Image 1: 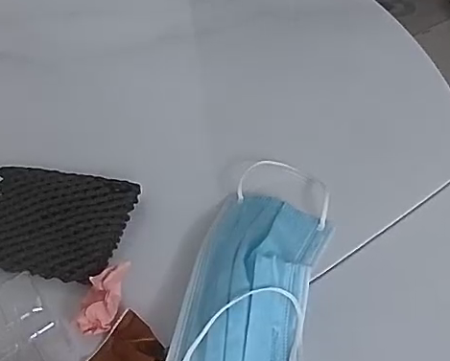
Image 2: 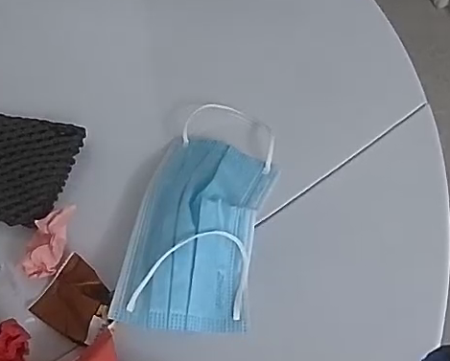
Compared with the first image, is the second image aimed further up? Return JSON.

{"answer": "no"}

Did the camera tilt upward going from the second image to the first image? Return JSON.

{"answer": "yes"}

